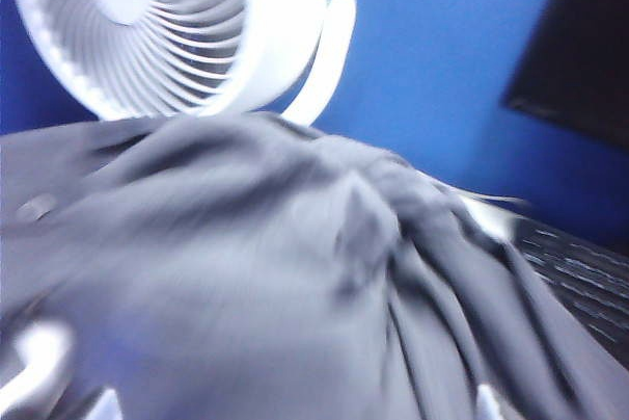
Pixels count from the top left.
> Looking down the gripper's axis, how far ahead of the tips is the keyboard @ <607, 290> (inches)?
10.3 inches
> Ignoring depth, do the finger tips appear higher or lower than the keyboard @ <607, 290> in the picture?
lower
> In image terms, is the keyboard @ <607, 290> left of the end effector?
no
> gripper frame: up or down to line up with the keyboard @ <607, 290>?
down
